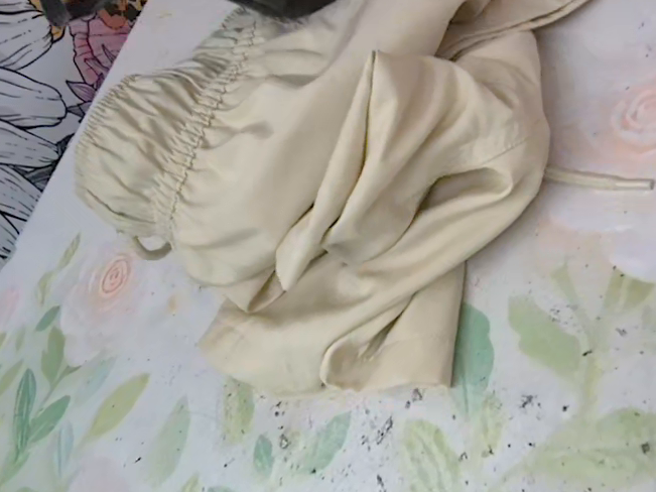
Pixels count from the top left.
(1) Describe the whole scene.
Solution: A crumpled cream garment with a gathered band lies on a pale surface printed with pink flowers and green leaves. The surface has small dark marks scattered over it. A bolder floral print with black outlines shows at the upper left, and a dark object pokes in at the top edge.
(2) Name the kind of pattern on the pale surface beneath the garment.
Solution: Flowers and leaves
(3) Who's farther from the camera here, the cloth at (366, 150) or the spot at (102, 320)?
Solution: The spot at (102, 320)
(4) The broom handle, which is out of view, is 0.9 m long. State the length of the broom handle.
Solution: 0.9 m
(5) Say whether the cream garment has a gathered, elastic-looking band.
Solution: Yes, it does.
